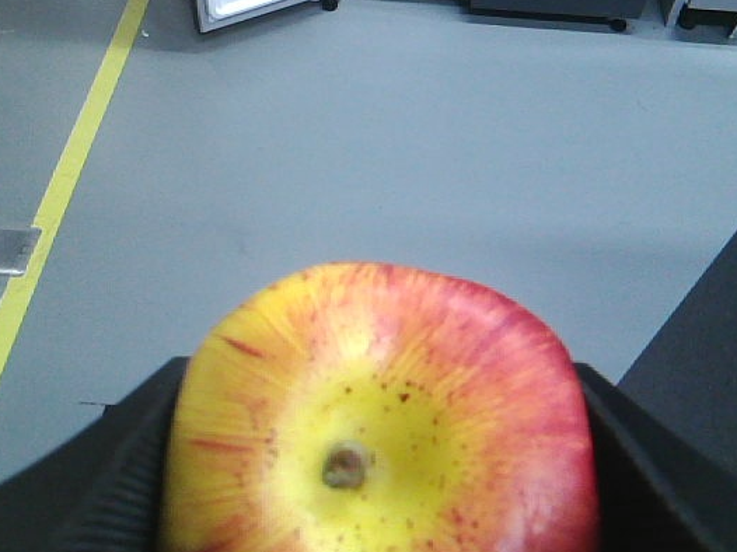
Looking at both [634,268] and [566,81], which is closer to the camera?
[634,268]

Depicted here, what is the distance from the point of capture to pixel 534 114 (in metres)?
1.695

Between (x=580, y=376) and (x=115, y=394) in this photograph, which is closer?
(x=580, y=376)

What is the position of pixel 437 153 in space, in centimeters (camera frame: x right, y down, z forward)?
(16.2, -28.7, 160.3)

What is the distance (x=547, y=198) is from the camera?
1540 mm

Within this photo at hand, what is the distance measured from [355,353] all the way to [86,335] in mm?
1303

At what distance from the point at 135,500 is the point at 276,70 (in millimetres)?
1752

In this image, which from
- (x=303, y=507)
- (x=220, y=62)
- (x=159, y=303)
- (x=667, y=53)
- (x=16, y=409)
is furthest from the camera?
(x=667, y=53)

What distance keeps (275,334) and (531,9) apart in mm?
1969

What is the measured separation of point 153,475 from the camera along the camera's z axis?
3.69 inches

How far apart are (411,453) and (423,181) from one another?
1.478m

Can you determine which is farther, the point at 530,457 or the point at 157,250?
the point at 157,250

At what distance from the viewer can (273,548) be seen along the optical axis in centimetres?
8.9

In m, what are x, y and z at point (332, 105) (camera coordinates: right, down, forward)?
(-0.088, -0.417, 1.676)

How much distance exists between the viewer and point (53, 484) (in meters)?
0.081

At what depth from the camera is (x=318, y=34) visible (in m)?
1.831

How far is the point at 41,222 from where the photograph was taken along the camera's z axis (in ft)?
4.709

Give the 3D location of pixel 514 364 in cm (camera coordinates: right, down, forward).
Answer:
(2.1, 1.3, 10.1)

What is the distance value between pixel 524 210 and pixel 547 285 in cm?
19.7

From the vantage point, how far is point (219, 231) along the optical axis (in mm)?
1441

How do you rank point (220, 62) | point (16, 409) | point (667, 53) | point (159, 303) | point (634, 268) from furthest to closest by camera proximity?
point (667, 53)
point (220, 62)
point (634, 268)
point (159, 303)
point (16, 409)

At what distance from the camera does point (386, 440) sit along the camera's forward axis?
0.097 meters

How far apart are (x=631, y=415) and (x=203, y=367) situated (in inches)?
2.46
